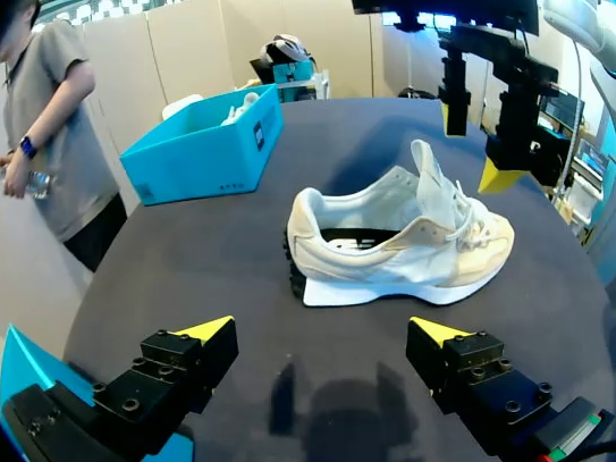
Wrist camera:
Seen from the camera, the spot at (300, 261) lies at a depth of 0.230 metres.
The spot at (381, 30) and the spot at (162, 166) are 2.185 metres apart.
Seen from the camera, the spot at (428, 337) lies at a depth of 0.082 metres.
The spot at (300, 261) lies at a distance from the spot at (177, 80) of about 2.558 metres.
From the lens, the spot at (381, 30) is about 1.498 metres away.
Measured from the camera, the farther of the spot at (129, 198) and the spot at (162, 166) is the spot at (129, 198).
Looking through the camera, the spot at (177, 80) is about 1.796 metres away.
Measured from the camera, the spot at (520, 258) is 0.253 metres away.
